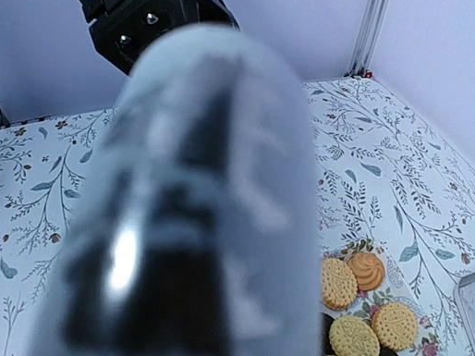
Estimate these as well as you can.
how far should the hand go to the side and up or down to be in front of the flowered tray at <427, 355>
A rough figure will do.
Right: 0.20 metres and down: 0.16 metres
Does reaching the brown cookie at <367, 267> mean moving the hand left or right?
Right
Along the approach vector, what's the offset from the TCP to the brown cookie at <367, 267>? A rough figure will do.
0.12 metres
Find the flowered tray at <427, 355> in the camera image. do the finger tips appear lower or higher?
Higher
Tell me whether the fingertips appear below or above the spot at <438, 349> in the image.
Above
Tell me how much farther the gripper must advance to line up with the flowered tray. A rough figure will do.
0.03 metres
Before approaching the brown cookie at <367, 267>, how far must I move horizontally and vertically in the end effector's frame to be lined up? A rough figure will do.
Right: 0.15 metres and down: 0.12 metres
